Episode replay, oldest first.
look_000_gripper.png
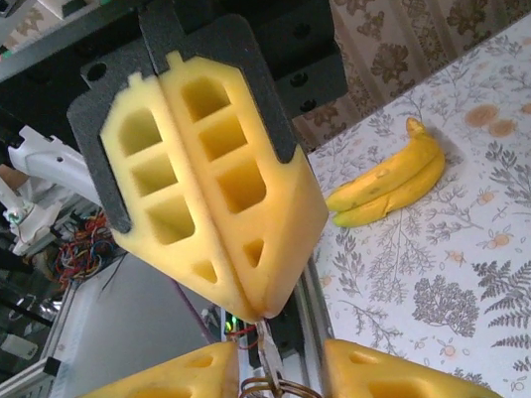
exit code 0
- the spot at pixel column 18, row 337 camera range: 2458 millimetres
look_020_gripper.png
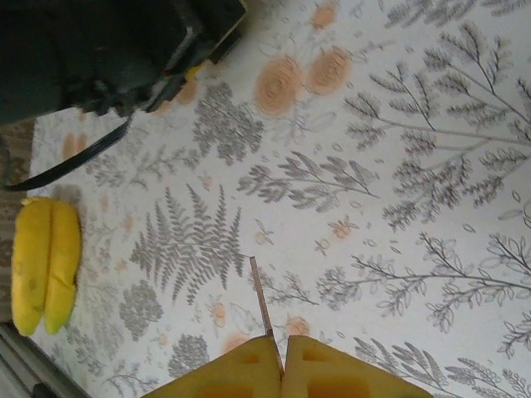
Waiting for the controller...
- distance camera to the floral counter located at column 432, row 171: 191 millimetres
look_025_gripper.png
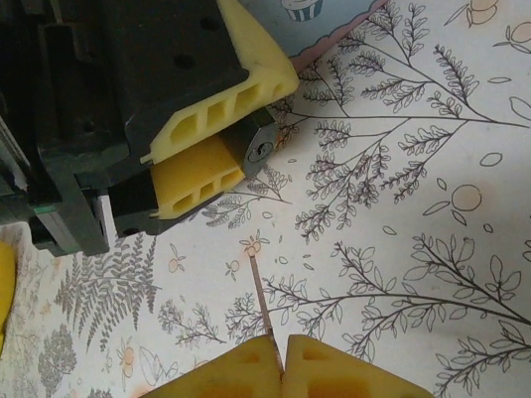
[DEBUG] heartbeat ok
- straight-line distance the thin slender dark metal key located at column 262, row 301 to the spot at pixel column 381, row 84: 103 millimetres
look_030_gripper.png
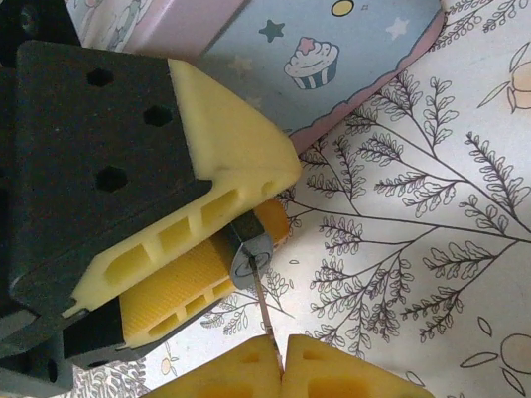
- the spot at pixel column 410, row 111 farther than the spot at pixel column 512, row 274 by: 34 millimetres
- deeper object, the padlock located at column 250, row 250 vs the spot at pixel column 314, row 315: the spot at pixel column 314, row 315
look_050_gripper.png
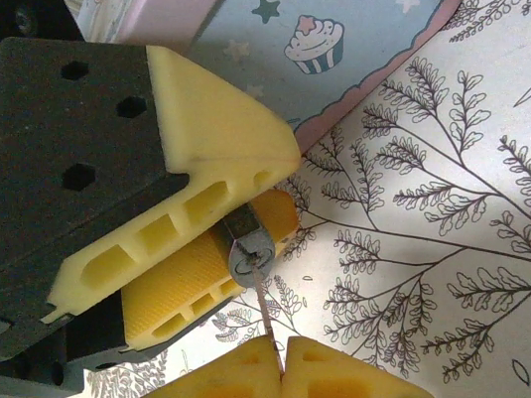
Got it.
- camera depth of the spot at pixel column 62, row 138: 72 millimetres
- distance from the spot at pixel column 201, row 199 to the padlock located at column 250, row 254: 25 millimetres
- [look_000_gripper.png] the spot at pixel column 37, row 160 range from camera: 369 millimetres
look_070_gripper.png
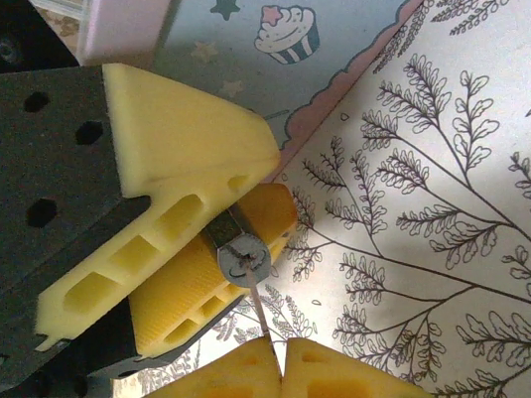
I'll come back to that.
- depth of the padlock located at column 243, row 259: 99 millimetres
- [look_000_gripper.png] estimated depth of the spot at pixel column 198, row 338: 541 millimetres
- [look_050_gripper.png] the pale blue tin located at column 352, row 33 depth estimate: 107 millimetres
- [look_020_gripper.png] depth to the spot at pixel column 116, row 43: 200 millimetres
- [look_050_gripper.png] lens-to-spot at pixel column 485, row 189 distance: 91 millimetres
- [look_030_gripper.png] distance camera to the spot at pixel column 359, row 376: 70 millimetres
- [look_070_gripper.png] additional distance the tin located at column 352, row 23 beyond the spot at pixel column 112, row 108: 23 millimetres
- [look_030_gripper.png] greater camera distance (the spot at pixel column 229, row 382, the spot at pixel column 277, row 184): the spot at pixel column 277, row 184
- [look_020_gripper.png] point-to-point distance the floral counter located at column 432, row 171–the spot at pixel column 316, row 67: 103 millimetres
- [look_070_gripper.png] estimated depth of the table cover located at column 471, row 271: 80 millimetres
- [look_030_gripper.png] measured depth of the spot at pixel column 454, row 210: 106 millimetres
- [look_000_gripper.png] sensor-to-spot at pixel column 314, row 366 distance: 403 millimetres
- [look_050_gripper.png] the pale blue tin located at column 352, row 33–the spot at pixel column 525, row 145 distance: 53 millimetres
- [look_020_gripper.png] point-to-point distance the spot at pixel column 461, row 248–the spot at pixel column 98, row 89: 195 millimetres
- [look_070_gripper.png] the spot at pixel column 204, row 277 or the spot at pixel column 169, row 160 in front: the spot at pixel column 169, row 160
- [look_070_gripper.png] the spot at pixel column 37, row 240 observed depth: 66 millimetres
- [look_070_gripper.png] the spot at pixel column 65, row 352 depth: 107 millimetres
